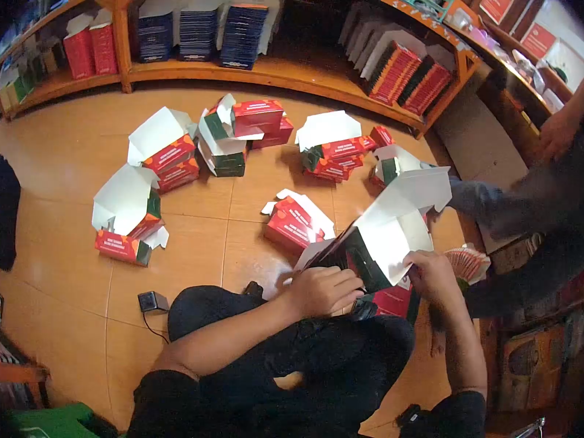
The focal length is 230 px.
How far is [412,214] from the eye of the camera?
0.432 meters

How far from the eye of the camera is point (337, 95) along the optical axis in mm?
1122

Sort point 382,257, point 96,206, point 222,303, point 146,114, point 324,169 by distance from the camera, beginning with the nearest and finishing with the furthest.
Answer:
1. point 222,303
2. point 382,257
3. point 96,206
4. point 324,169
5. point 146,114

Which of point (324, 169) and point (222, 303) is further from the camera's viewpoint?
point (324, 169)

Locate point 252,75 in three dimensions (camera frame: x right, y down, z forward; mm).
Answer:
(-219, -780, 1029)

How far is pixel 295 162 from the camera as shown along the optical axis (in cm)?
97.5

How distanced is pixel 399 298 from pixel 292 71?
1240 millimetres

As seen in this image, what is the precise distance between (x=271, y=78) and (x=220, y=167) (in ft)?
2.148

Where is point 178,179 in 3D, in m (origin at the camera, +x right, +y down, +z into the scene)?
(-0.395, -0.136, 0.701)

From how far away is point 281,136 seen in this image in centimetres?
91.1

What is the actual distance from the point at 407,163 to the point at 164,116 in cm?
105.8

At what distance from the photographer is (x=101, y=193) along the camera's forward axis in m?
0.497

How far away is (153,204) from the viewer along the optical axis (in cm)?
58.6

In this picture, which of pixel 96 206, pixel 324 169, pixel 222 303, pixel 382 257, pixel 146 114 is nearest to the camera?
pixel 222 303

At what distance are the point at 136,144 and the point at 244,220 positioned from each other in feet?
1.623

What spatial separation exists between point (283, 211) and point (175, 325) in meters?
0.448

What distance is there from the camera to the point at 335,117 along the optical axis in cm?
81.9

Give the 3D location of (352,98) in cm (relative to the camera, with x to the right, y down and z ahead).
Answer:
(35.0, -70.4, 114.2)

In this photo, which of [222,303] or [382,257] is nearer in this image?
[222,303]

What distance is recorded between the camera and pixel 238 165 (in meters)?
0.796

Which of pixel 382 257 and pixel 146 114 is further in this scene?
pixel 146 114

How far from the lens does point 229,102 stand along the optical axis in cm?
82.9

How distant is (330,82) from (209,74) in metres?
0.682
